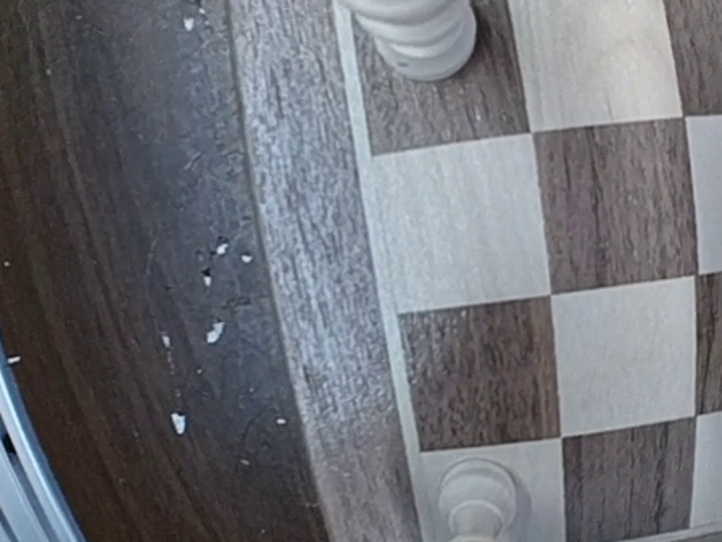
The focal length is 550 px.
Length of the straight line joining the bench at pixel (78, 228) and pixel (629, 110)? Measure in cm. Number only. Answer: 14.4
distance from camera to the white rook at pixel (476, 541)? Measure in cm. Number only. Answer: 8.5
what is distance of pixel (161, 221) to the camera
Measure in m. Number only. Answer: 0.139
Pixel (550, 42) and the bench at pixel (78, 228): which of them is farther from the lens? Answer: bench at pixel (78, 228)
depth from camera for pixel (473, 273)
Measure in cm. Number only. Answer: 10.1
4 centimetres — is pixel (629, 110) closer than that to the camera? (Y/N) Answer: N
